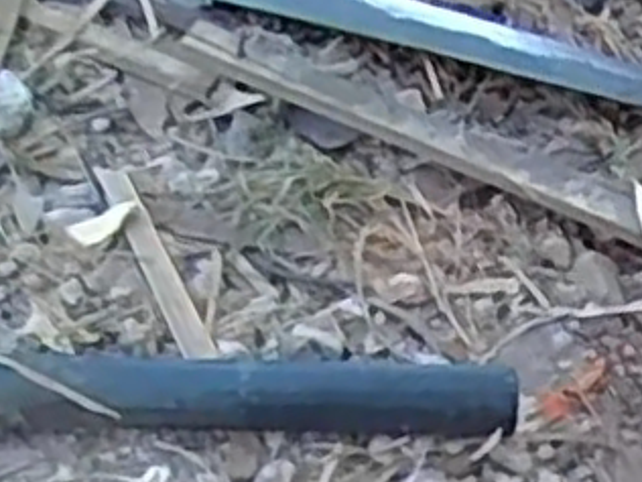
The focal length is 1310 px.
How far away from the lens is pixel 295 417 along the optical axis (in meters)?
0.478

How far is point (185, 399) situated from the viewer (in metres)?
0.471

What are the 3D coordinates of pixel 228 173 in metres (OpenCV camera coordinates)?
(-0.040, -0.029, 0.575)

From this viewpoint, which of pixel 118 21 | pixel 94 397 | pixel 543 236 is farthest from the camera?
pixel 118 21

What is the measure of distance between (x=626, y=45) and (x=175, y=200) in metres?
0.269

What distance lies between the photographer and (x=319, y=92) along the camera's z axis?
59.2 centimetres

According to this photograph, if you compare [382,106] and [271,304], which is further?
[382,106]

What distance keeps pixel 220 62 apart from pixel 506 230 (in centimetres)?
15.0

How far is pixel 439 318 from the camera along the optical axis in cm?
53.7

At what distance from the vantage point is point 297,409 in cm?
47.6

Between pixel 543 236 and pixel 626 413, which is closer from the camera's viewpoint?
pixel 626 413

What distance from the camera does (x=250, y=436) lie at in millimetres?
486

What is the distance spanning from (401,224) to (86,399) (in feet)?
0.538

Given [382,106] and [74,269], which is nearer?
[74,269]

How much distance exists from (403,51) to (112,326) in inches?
8.97

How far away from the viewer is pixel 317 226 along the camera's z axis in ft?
1.812

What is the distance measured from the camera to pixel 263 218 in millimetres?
554

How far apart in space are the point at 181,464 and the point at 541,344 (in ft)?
0.509

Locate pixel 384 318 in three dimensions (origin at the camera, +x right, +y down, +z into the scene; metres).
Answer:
(0.026, 0.031, 0.534)

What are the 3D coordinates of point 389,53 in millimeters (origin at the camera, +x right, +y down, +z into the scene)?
(34, -92, 646)

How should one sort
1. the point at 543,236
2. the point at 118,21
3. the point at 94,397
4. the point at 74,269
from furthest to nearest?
1. the point at 118,21
2. the point at 543,236
3. the point at 74,269
4. the point at 94,397

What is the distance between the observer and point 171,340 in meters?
0.510

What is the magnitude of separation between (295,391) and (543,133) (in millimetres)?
220
